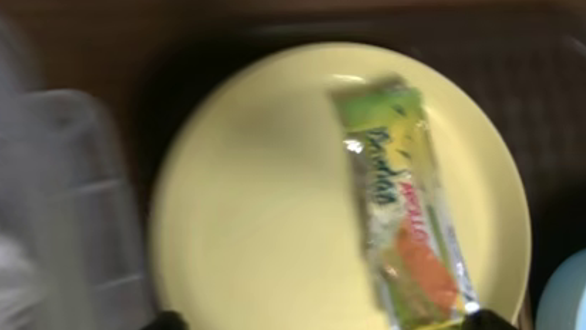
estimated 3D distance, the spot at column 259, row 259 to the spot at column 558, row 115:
20.0 cm
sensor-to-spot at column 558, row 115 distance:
27.3 cm
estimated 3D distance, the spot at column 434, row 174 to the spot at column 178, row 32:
15.7 cm
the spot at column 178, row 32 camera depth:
24.9 cm
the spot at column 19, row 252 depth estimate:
21.3 cm
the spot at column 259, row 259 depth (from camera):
23.0 cm
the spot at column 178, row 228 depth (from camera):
21.7 cm
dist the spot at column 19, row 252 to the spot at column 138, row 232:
5.1 cm
